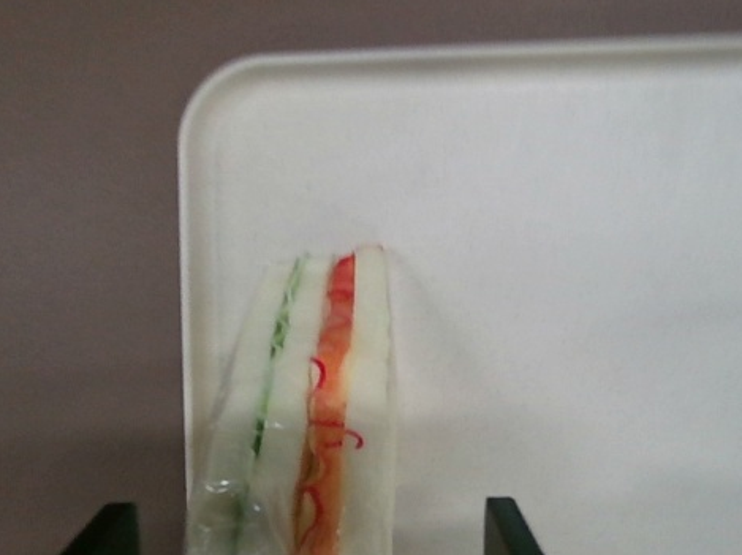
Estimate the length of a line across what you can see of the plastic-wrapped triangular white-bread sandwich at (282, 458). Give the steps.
Physical span ≈ 5.7 cm
Opposite edges: (201, 455), (395, 463)
Span in pixels = sqrt((395 - 201)^2 + (463 - 455)^2) = 194 px
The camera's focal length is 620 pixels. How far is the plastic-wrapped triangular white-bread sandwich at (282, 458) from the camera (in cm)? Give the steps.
Distance = focal length * physical span / span in pixels = 620 * 5.7 / 194 = 18.2 cm
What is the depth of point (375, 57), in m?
0.240
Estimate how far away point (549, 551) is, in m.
0.238
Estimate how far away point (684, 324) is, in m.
0.235
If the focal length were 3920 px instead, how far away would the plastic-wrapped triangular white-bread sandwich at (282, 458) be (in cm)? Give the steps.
Distance = focal length * physical span / span in pixels = 3920 * 5.7 / 194 = 115.2 cm
